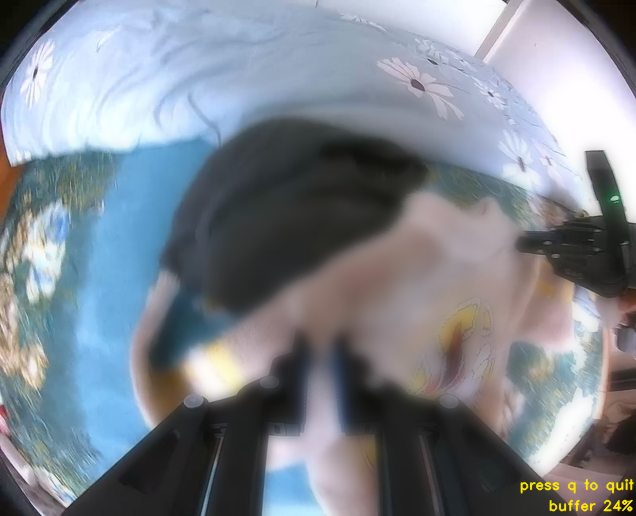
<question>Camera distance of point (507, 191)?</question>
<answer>About 34.9 centimetres</answer>
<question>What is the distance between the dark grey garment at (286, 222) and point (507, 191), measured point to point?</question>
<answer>About 43.9 centimetres</answer>
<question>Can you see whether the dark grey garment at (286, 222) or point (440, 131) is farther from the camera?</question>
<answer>Point (440, 131)</answer>
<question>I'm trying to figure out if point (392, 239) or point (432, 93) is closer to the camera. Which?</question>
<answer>Point (392, 239)</answer>
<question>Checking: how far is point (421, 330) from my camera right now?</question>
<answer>About 14.9 centimetres</answer>
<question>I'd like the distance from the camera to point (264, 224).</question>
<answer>About 21.8 centimetres</answer>
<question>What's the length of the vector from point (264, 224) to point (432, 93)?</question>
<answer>About 40.4 centimetres</answer>
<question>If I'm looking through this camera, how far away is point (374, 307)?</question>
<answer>About 13.7 centimetres</answer>
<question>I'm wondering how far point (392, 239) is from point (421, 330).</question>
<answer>About 6.4 centimetres</answer>
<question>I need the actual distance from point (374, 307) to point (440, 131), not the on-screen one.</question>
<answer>About 37.9 centimetres</answer>
